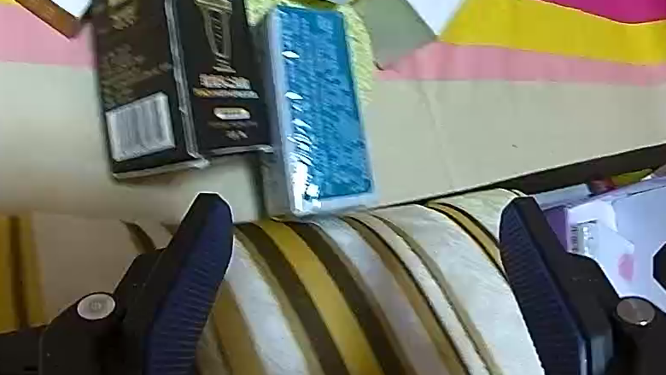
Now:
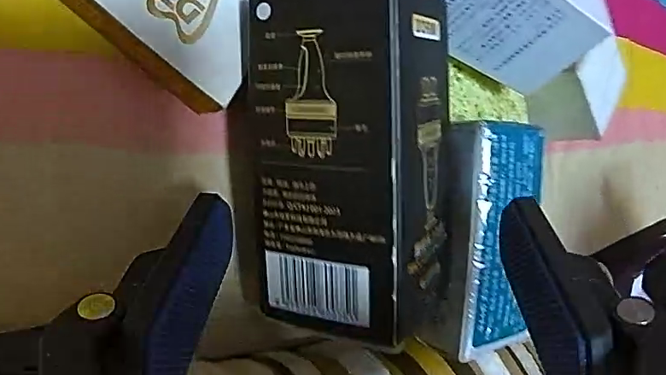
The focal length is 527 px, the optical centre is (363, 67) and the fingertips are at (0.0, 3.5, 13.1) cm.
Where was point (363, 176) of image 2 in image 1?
[153, 25]
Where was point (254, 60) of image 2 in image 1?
out of view
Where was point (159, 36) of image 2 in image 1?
out of view
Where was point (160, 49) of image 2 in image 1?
out of view
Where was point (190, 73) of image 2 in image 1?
out of view
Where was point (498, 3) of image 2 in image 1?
out of view
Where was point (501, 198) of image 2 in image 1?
[303, 63]
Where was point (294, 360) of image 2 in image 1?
[149, 221]
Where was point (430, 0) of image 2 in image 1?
out of view
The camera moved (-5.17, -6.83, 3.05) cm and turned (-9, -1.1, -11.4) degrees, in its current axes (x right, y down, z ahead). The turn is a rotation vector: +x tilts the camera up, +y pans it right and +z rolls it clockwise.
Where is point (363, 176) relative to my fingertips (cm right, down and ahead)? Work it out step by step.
Same point in image 1: (153, 25)
Lens distortion: small
Without the rotation = (153, 25) rotated by (9, 1.1, 11.4) degrees = (179, -100)
Disparity in y = -100 - 176 = -276 px
Pixels from centre = -100 - 67 = -167 px
Depth = (focal length * move down - pixels from centre * move ahead) / disparity = (527 * (-6.83) - (-167) * 3.05) / (-276) = (-3599.41 - (-509.35)) / (-276) = -3090.06 / (-276) = 11.2 cm
Right of the camera = (x - centre x) * depth / focal length = (363 - 363) * 11.2 / 527 = 0.0 cm
Down from the camera = (y - centre y) * depth / focal length = (176 - 67) * 11.2 / 527 = 2.3 cm
From the fingertips = (right, down, depth) - fingertips = (0.0, 2.3, 11.2) - (0.0, 3.5, 13.1) = (0.0, -1.2, -1.9) cm
If I closed now, would that point be between the fingertips? maybe
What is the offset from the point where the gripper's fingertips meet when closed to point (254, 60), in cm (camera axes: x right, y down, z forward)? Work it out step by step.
Same point in image 1: out of view, so can't triangulate
Estimated depth ≈ 12.1 cm
Right of the camera = (x - centre x) * depth / focal length = (254 - 363) * 12.1 / 527 = -2.5 cm
Down from the camera = (y - centre y) * depth / focal length = (60 - 67) * 12.1 / 527 = -0.2 cm
From the fingertips = (right, down, depth) - fingertips = (-2.5, -0.2, 12.1) - (0.0, 3.5, 13.1) = (-2.5, -3.7, -1.0) cm
If I closed now, would that point be between the fingertips? no
